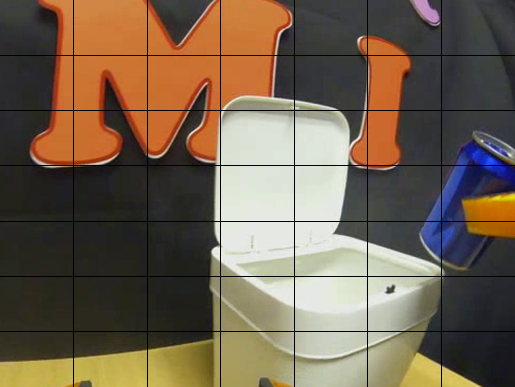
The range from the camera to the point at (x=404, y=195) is 708mm.
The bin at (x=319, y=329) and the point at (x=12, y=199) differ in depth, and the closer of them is the bin at (x=319, y=329).
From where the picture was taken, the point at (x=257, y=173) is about 392mm away.
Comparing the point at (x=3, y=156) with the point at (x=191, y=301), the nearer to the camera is the point at (x=3, y=156).
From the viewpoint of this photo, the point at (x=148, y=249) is 471mm away.
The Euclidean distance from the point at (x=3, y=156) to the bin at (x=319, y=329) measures 410mm.
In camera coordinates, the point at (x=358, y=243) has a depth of 432mm.
